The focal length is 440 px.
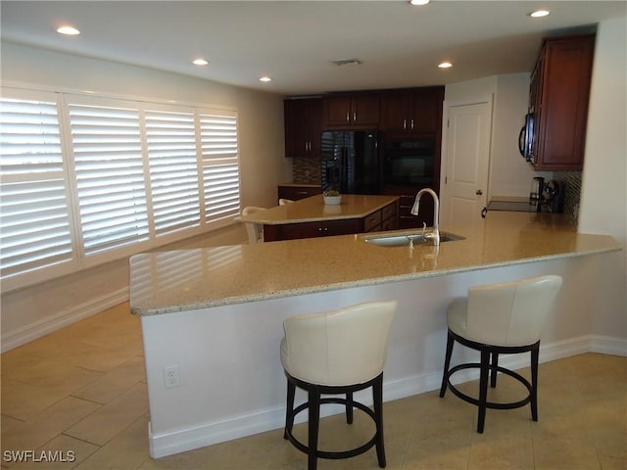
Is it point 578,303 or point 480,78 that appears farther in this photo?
point 480,78

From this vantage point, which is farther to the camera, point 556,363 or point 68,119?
point 68,119

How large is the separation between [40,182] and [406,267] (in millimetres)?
2899

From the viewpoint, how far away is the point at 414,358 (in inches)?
106

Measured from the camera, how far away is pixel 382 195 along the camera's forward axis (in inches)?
241

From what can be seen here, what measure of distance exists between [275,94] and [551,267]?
485 centimetres

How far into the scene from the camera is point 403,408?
8.38 feet

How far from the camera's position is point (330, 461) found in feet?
7.02

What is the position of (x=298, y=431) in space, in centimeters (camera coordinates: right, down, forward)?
(-8, 106, 238)

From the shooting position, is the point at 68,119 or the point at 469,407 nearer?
the point at 469,407

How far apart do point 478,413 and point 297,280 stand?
124 centimetres

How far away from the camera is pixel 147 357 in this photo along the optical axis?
2.08m

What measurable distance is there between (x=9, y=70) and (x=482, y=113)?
15.6 feet

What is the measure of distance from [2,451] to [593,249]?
137 inches

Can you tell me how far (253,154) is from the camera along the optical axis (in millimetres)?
6324

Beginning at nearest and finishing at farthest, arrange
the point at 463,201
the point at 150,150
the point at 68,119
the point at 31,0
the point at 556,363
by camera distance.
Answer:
the point at 31,0
the point at 556,363
the point at 68,119
the point at 150,150
the point at 463,201

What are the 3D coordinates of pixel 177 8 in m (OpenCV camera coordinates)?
(-0.76, -1.27, 2.46)

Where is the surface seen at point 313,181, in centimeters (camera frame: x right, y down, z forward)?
(1, -87, 720)

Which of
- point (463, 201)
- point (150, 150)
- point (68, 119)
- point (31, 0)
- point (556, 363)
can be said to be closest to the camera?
point (31, 0)

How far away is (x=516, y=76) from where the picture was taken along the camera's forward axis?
4969 millimetres

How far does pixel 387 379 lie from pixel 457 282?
2.37 feet

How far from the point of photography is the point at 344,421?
8.09 feet

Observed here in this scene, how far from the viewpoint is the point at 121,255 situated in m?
4.21
